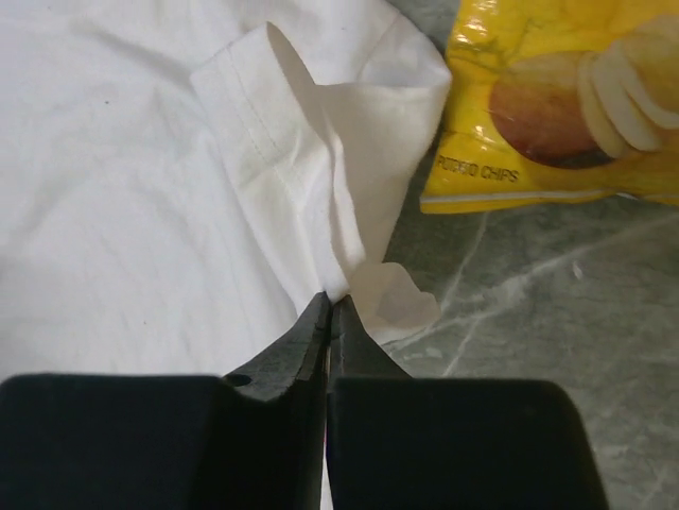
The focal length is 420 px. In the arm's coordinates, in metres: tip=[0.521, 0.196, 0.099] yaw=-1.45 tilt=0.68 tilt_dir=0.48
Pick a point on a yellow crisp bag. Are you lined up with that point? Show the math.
Yellow crisp bag: at (552, 96)
Spot straight below the gripper: (381, 251)
Error right in the picture ≈ 0.070 m
Error up in the picture ≈ 0.073 m
Picture right, in the arm's axes = (cos(yaw), sin(yaw)) = (cos(-1.45), sin(-1.45)) = (0.121, -0.993)
Picture up, in the arm's axes = (-sin(yaw), cos(yaw)) = (0.993, 0.121)
Move = error right × picture right + error up × picture up = 0.070 × (0.121, -0.993) + 0.073 × (0.993, 0.121) = (0.081, -0.061) m
New position = tip + move = (0.521, 0.196) + (0.081, -0.061) = (0.602, 0.135) m
Distance to move = √(0.081² + (-0.061)²) = 0.101 m
Lined up (within 0.02 m)? 0.101 ≥ 0.02, so no
